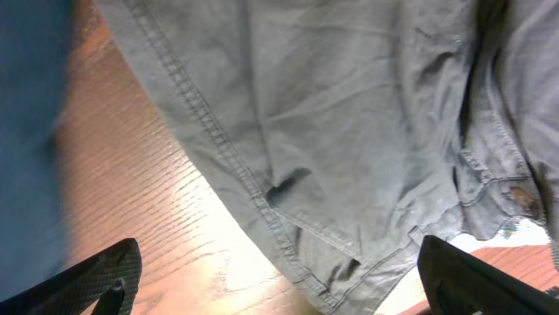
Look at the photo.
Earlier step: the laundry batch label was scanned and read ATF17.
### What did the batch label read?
ATF17

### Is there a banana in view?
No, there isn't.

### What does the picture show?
Crumpled grey fabric with stitched seams lies on a wooden surface, with dark gripper tips at the lower corners and a blurry dark blue shape on the left.

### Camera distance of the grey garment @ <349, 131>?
About 20.4 cm.

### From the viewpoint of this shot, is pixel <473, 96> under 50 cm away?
Yes.

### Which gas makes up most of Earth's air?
Nitrogen

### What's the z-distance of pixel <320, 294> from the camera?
About 28.0 cm.

